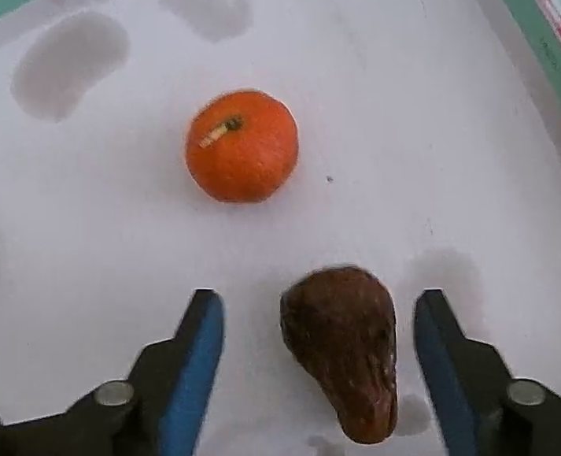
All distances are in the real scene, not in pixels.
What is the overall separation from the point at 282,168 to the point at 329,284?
3.8 cm

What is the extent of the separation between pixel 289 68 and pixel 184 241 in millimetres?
74

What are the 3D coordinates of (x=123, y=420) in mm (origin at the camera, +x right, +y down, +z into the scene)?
(-26, 32, 71)

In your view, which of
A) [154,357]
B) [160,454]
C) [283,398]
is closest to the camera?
[160,454]

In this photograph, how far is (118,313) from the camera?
16.5 centimetres

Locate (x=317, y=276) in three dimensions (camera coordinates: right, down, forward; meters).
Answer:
(0.010, 0.014, 0.136)

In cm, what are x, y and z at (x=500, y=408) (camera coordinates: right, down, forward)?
(3.6, 3.1, 7.1)

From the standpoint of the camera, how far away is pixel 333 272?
136mm

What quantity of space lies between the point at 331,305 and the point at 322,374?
0.021 metres

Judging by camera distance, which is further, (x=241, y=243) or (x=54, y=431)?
(x=241, y=243)

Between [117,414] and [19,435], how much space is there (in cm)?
2.1

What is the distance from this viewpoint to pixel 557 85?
0.473 feet

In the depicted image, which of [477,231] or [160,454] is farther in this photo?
[477,231]

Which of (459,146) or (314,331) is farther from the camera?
(459,146)

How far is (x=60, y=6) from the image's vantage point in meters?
0.186

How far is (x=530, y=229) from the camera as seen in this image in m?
0.153

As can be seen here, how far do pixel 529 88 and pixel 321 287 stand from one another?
11.0cm

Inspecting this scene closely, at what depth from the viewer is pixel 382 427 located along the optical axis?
132 mm

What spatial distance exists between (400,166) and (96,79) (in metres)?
0.126

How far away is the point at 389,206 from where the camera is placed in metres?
0.161

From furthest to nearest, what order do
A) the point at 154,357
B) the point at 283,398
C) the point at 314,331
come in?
the point at 283,398
the point at 314,331
the point at 154,357

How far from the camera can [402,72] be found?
16.8 centimetres

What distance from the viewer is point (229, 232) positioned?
0.543 feet
